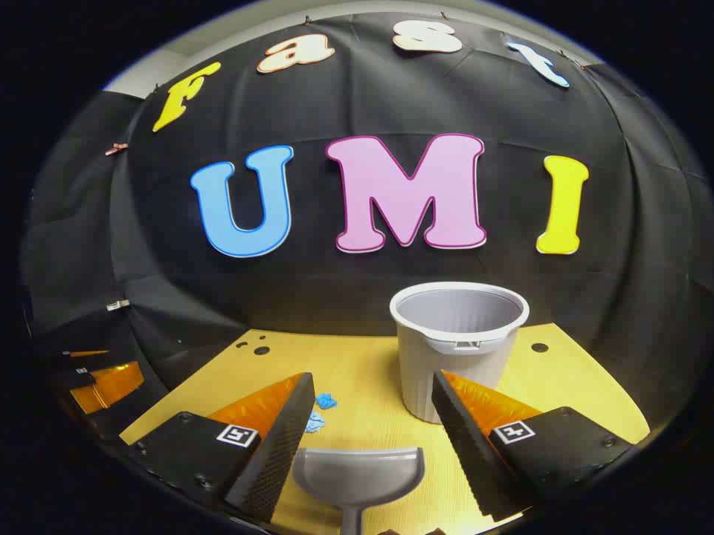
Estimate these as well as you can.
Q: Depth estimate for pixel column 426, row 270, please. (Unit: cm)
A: roughly 52.6 centimetres
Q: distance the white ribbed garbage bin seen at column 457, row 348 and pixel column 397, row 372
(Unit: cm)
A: roughly 31.7 centimetres
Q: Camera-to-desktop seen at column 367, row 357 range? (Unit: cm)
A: roughly 57.8 centimetres
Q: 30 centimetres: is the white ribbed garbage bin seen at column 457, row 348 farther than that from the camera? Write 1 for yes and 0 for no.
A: 0
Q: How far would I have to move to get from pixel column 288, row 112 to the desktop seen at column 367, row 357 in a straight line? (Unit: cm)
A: roughly 72.1 centimetres
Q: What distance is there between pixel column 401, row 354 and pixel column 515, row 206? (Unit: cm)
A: roughly 41.4 centimetres
